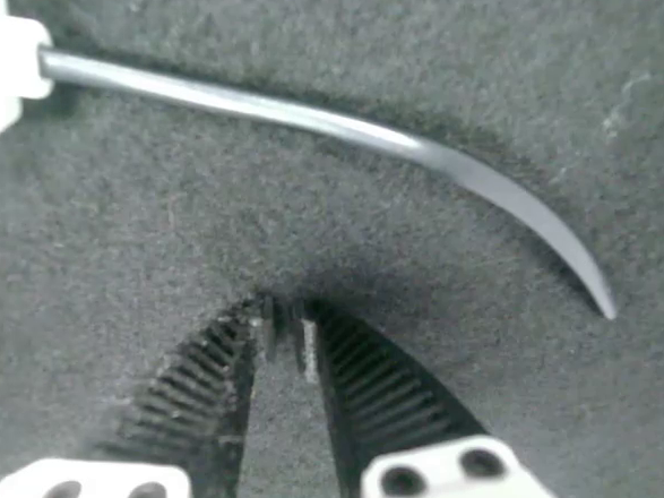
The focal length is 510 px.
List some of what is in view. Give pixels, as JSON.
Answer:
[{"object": "black cable", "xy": [343, 128]}]

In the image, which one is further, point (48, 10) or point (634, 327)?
point (634, 327)

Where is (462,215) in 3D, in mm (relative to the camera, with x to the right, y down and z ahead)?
(29, -8, 116)

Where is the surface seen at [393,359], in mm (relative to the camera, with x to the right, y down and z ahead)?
(12, 22, 105)

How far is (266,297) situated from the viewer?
132 mm

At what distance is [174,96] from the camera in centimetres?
10.0

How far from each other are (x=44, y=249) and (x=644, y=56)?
13.7 cm

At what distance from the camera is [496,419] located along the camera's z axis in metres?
0.15

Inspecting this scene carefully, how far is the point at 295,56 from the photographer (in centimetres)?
9.9

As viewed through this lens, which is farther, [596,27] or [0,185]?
[0,185]

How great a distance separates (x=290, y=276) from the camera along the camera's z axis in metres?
0.13

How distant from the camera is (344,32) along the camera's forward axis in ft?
0.32

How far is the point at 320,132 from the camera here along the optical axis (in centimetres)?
10.3

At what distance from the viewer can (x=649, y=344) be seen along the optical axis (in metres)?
0.13

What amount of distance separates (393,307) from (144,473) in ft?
0.24

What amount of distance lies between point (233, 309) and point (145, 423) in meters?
0.04

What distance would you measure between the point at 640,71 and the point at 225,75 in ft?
0.26

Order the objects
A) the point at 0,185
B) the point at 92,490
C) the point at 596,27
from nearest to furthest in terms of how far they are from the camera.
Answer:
the point at 92,490 → the point at 596,27 → the point at 0,185
